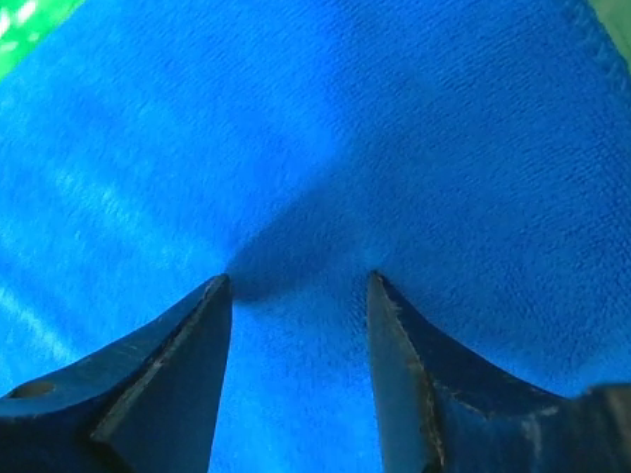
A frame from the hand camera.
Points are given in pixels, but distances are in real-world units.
[request] Length of the straight line joining the spot at pixel (80, 285) and the spot at pixel (548, 33)?
[reply] Approx. 148 mm
[request] Tell me the distance from the camera to the spot at pixel (120, 192).
[reply] Approx. 158 mm
[request] How far off is the spot at pixel (441, 113) from the spot at pixel (241, 97)?
[reply] Approx. 50 mm
[request] Calculate the distance from the spot at pixel (100, 155) to the spot at pixel (120, 192).
[reply] Approx. 12 mm
